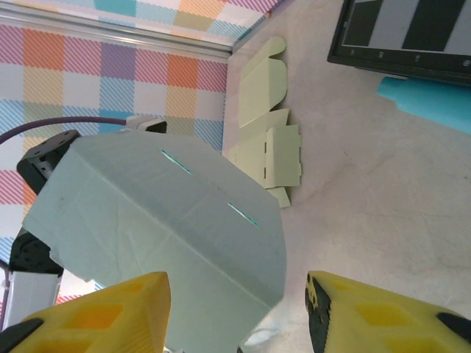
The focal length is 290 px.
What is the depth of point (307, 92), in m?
0.442
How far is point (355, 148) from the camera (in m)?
0.342
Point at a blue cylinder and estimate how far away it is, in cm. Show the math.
Position in the image: (442, 103)
Edges: (422, 117), (434, 82)
Size in the image = √((434 − 422)² + (117 − 82)²) = 37 px
Real size ≈ 2.8 cm
Distance from the camera = focal length × real size / size in the image = 290 × 2.8 / 37 = 21.9 cm
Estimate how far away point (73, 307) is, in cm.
6.9
